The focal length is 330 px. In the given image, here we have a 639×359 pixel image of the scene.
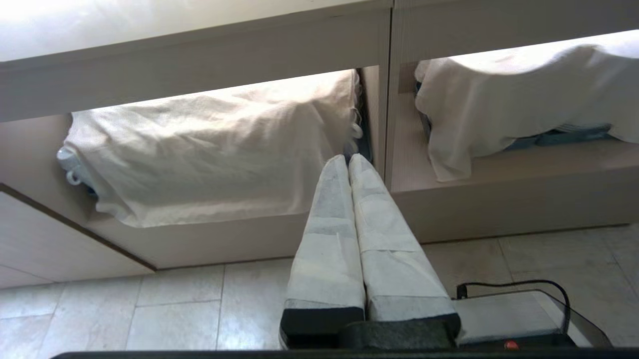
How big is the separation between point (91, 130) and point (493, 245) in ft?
4.123

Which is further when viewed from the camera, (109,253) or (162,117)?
(109,253)

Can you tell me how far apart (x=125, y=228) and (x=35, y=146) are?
0.287 m

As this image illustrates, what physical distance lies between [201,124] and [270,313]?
2.201 feet

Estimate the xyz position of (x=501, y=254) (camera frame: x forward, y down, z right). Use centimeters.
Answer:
(109.0, 23.9, 61.2)

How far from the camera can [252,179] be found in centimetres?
81.8

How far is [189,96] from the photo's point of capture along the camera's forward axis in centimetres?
76.9

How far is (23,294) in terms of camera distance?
4.145 ft

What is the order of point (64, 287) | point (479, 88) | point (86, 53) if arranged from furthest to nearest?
point (64, 287) > point (479, 88) > point (86, 53)

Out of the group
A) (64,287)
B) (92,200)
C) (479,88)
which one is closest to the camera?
(479,88)

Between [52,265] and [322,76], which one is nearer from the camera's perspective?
[322,76]

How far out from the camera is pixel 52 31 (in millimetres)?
467

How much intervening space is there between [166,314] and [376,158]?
94.5cm

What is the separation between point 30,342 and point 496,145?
5.478 feet

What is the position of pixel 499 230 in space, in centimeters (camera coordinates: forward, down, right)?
(105.2, 15.3, 58.3)

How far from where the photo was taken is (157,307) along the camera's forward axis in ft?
3.784

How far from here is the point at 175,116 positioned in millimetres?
786

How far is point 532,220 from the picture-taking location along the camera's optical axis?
1004 millimetres

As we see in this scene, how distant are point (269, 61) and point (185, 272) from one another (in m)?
0.980

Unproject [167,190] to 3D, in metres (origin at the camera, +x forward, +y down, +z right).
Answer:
(0.853, 0.018, -0.403)

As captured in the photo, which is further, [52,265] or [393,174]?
[52,265]

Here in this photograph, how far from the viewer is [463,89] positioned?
69.8cm

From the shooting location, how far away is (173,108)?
78.6 cm
